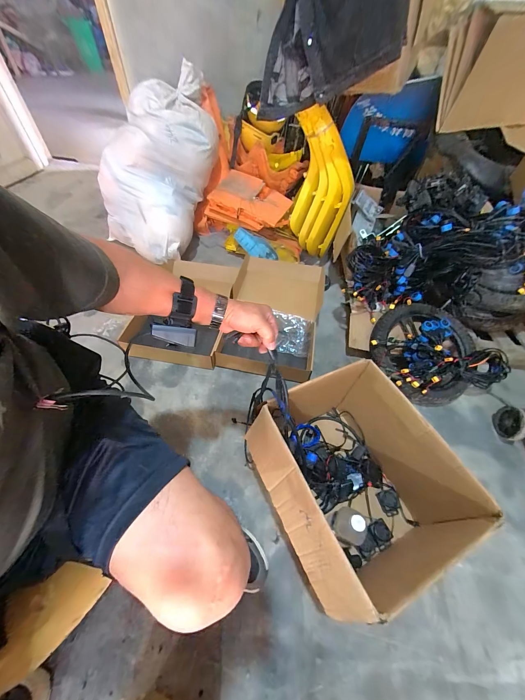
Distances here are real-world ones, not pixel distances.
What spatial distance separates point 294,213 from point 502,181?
2.610 feet

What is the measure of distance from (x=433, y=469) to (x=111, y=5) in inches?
91.94

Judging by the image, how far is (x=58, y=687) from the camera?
0.508 m

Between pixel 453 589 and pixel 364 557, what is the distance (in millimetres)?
227

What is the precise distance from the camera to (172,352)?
923 mm

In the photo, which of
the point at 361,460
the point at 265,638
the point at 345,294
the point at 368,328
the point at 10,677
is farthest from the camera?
the point at 345,294

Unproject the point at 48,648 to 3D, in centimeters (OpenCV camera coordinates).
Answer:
(-29.9, 41.7, 36.4)

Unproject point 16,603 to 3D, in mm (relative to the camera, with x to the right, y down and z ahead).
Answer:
(-341, 352, 361)

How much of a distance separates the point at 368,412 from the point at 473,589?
473 millimetres

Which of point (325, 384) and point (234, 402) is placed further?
point (234, 402)

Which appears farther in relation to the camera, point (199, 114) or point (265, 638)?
point (199, 114)

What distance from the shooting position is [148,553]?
11.05 inches

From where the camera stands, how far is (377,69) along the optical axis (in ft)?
2.649

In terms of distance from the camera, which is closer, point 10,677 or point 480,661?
point 10,677

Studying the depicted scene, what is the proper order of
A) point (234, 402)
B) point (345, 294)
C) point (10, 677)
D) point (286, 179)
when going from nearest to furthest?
point (10, 677) < point (234, 402) < point (345, 294) < point (286, 179)

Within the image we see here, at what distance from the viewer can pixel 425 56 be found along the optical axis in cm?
115.6

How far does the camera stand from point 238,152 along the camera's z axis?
4.446ft

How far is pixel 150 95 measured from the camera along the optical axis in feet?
3.528

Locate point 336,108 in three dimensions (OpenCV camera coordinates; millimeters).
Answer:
(340, -1109, 1197)

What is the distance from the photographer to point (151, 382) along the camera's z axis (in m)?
0.923

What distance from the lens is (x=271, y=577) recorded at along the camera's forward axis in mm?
626

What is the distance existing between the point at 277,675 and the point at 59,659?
444mm

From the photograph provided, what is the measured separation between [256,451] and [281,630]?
37.5 centimetres
